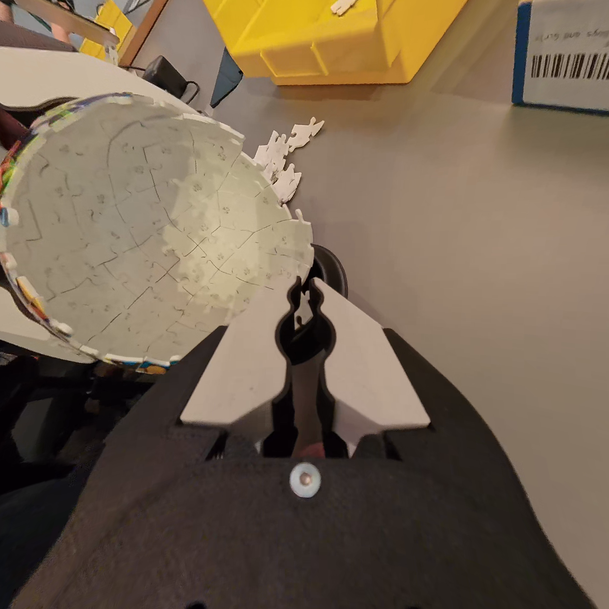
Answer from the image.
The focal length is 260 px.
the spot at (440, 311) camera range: 130mm
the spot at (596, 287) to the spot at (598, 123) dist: 80mm
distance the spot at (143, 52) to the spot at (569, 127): 1507mm
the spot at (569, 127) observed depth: 123mm
